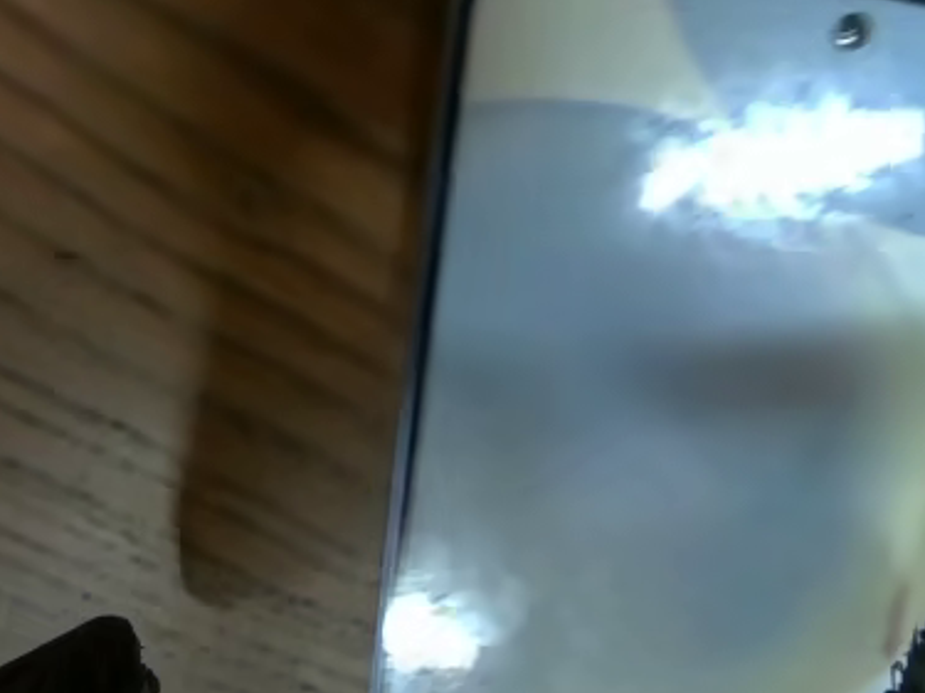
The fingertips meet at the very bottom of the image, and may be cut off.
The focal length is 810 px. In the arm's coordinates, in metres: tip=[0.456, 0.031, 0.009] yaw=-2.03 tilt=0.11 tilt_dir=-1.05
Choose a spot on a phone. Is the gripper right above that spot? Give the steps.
Phone: pixel (800, 183)
Going straight down, the gripper lands at: (526, 630)
Gap right in the picture ≈ 0.027 m
Gap up in the picture ≈ 0.056 m
Picture right, in the arm's axes = (cos(yaw), sin(yaw)) = (cos(-2.03), sin(-2.03)) = (-0.443, -0.896)
Picture up, in the arm's axes = (-sin(yaw), cos(yaw)) = (0.896, -0.443)
Move = gap right × picture right + gap up × picture up = 0.027 × (-0.443, -0.896) + 0.056 × (0.896, -0.443) = (0.038, -0.049) m
Goal = tip + move = (0.456, 0.031) + (0.038, -0.049) = (0.494, -0.018) m
Distance to move = √(0.038² + (-0.049)²) = 0.062 m
Lined up (within 0.02 m)? 0.062 ≥ 0.02, so no
